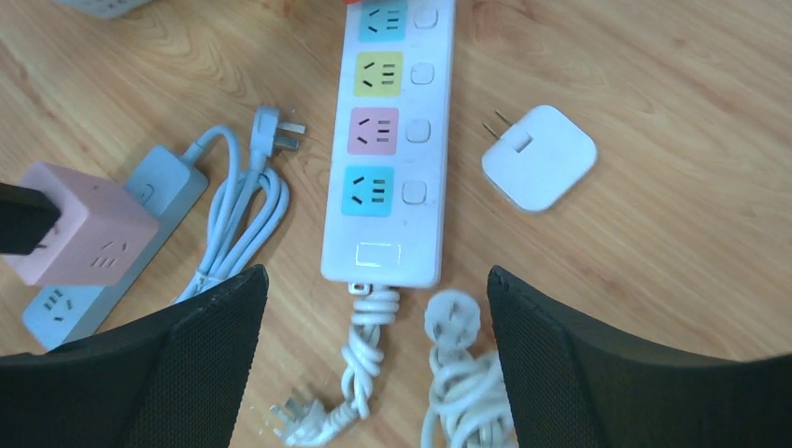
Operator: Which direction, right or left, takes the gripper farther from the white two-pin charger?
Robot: left
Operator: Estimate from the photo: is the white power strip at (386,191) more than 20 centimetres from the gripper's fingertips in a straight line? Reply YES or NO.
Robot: NO
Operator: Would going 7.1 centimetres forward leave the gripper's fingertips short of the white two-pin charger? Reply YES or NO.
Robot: YES
